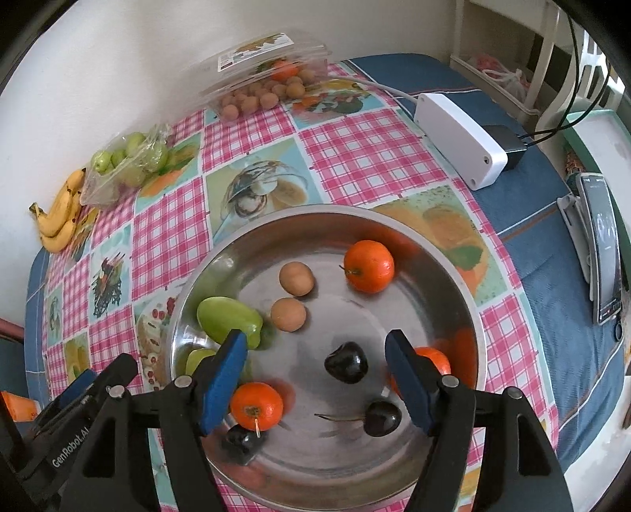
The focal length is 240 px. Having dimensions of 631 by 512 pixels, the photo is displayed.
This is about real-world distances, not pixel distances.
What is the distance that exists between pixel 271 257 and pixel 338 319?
7.2 centimetres

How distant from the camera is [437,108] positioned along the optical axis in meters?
0.177

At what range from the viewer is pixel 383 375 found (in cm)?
15.7

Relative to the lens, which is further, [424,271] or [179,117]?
[179,117]

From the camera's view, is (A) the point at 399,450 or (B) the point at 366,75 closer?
(A) the point at 399,450

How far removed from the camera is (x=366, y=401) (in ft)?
0.501

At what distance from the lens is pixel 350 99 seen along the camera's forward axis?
0.826 feet

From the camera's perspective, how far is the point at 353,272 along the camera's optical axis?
15.9 centimetres

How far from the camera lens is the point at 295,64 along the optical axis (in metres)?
0.208

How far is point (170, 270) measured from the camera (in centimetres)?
21.9

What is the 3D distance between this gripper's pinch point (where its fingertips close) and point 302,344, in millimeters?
51

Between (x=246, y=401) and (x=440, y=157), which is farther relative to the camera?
(x=440, y=157)

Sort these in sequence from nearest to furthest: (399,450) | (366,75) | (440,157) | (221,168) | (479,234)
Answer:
(399,450)
(479,234)
(440,157)
(221,168)
(366,75)

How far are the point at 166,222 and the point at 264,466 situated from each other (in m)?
0.268

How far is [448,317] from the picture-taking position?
0.473 ft

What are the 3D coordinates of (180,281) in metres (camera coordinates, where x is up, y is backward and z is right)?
(-0.011, -0.211, -0.131)

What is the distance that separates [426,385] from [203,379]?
0.252 feet

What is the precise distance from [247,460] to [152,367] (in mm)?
131

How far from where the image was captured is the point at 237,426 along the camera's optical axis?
146 millimetres

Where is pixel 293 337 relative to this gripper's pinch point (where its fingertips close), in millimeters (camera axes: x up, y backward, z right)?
(-14, -48, -17)

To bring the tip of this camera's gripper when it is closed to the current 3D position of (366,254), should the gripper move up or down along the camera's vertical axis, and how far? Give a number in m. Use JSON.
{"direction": "up", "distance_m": 0.047}

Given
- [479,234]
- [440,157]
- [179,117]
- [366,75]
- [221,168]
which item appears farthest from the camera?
[179,117]

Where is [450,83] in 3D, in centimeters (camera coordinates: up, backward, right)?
(29.8, -25.1, 21.8)

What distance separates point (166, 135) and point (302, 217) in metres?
0.269

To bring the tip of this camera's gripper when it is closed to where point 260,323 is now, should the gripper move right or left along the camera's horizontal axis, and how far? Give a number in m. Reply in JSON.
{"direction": "left", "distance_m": 0.039}

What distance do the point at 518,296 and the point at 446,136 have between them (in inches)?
6.56

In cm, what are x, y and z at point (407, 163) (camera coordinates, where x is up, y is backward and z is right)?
(10.6, -21.0, 9.2)
